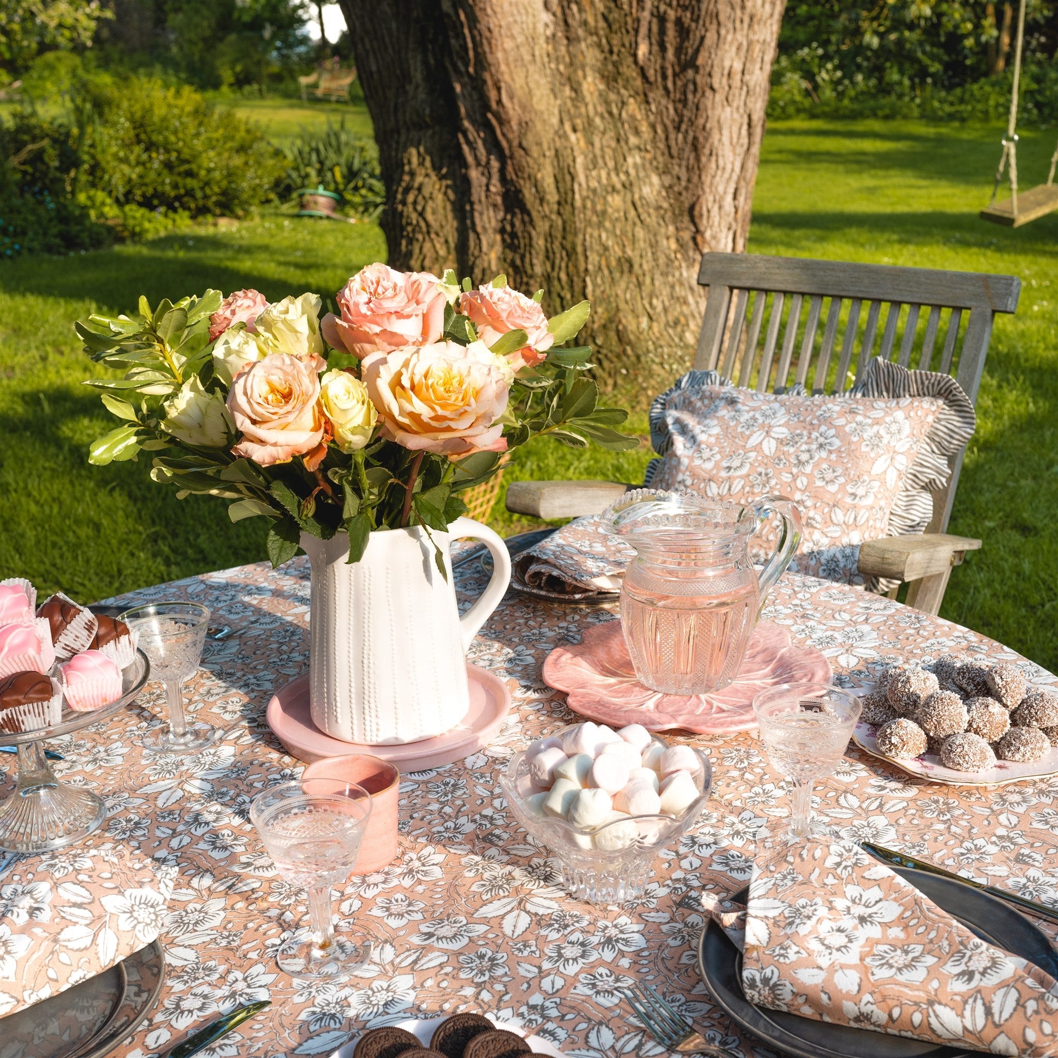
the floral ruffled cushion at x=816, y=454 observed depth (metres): 2.32
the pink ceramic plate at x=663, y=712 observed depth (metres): 1.66
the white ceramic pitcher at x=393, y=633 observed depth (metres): 1.56
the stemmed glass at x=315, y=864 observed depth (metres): 1.31
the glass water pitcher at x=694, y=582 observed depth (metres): 1.63
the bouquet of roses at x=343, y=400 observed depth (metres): 1.41
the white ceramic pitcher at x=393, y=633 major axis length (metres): 0.21
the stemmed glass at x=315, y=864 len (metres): 0.16
